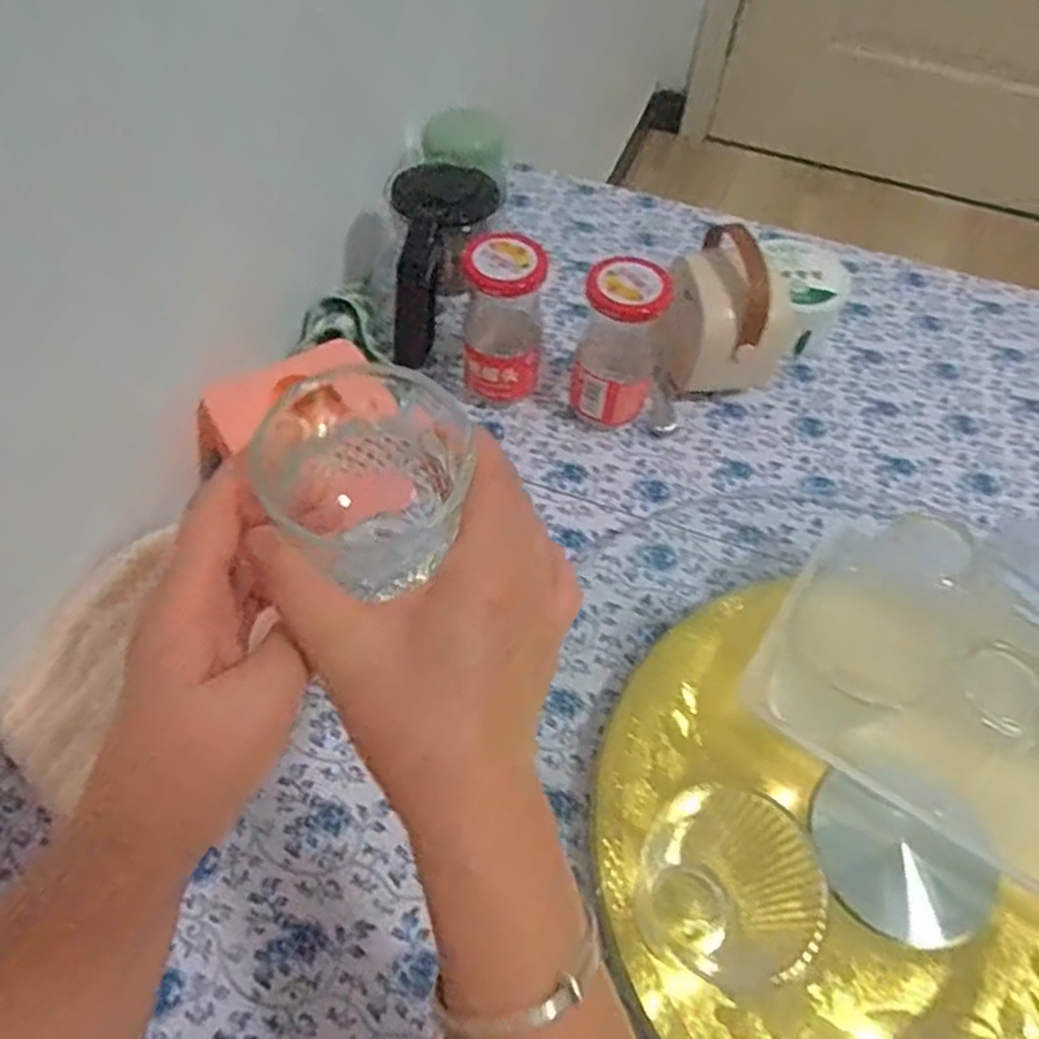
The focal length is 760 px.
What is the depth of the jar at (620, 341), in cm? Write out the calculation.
Opposite edges: (634, 256), (607, 428)
Physical size ≈ 12.7 cm
Size in the image = √((634 − 607)² + (428 − 256)²) = 174 px
Depth = focal length × physical size ÷ size in the image = 760 × 12.7 ÷ 174 = 55.5 cm
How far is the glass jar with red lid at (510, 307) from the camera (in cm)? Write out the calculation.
Opposite edges: (504, 232), (504, 403)
Physical size ≈ 12.6 cm
Size in the image = 403 − 232 = 171 px
Depth = focal length × physical size ÷ size in the image = 760 × 12.6 ÷ 171 = 56.0 cm
